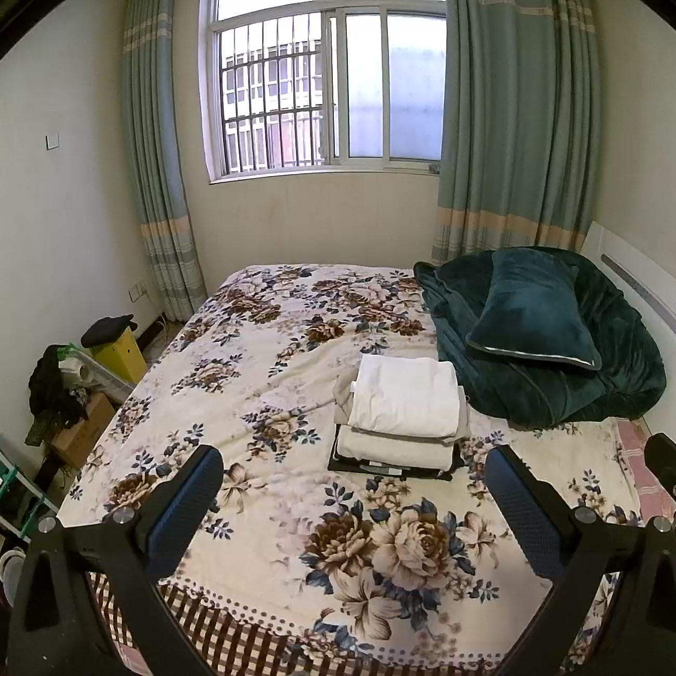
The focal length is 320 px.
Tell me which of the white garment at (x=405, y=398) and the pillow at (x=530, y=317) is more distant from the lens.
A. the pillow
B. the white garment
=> A. the pillow
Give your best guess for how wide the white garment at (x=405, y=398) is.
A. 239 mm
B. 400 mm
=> A. 239 mm
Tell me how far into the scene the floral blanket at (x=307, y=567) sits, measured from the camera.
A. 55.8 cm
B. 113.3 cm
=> A. 55.8 cm
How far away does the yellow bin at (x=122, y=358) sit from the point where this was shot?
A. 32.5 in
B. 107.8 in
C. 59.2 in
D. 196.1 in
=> C. 59.2 in
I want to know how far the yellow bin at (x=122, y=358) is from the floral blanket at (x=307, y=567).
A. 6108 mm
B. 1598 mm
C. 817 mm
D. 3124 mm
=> B. 1598 mm
